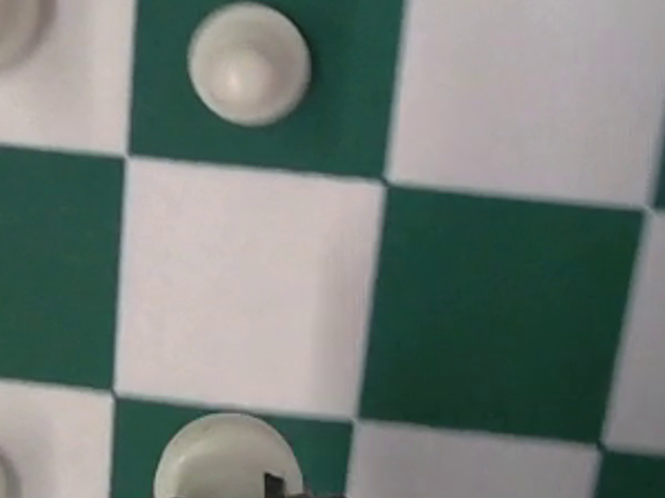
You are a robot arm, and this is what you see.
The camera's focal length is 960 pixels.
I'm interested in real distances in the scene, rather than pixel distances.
Measure the straight-line distance from the spot at pixel column 505, row 363 to the spot at pixel column 352, row 67.
approx 49 mm

Measure the straight-line distance from the spot at pixel column 457, row 274 to the spot at pixel column 145, row 310.
approx 46 mm

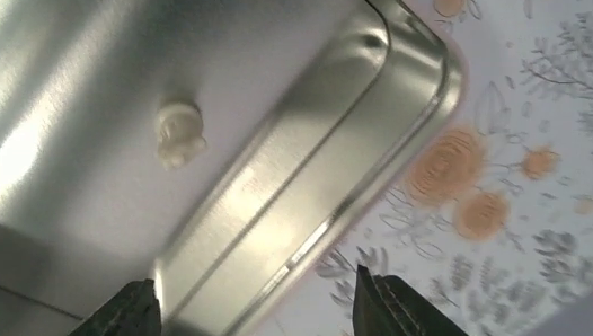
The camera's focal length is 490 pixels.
Measure the straight-line distance from the spot at pixel column 566, row 326 to the spot at pixel column 79, row 77.
approx 321 mm

Measure the straight-line distance from the spot at pixel column 179, row 175 to the spot at pixel column 590, row 32.
approx 192 mm

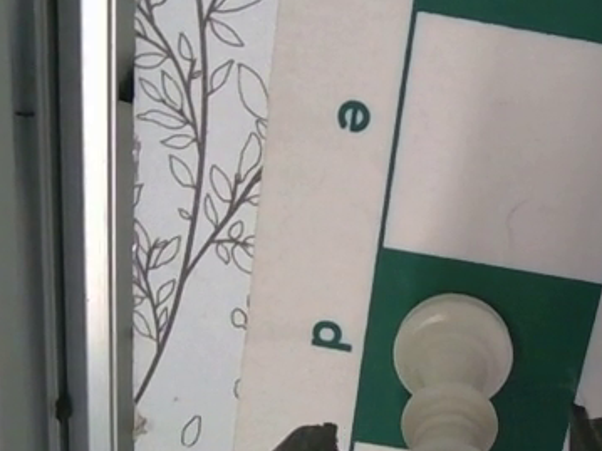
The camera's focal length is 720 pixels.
Measure the straight-line distance from the spot at pixel column 254, row 418 to the spot at pixel column 118, row 341.
approx 33 mm

Measure the straight-line distance from the spot at pixel column 554, row 27 to the spot at pixel column 524, row 332.
approx 50 mm

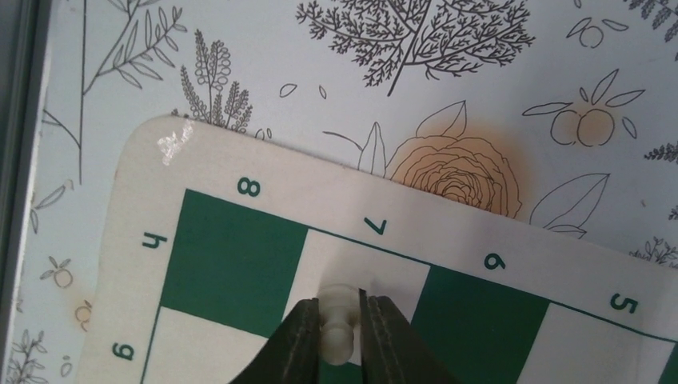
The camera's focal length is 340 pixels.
Measure the straight-line distance from the spot at pixel column 465, row 365 to the spot at pixel column 456, row 322.
approx 15 mm

Measure the straight-line distance from the spot at pixel column 644, row 256 to the spot at pixel column 122, row 18.
approx 163 mm

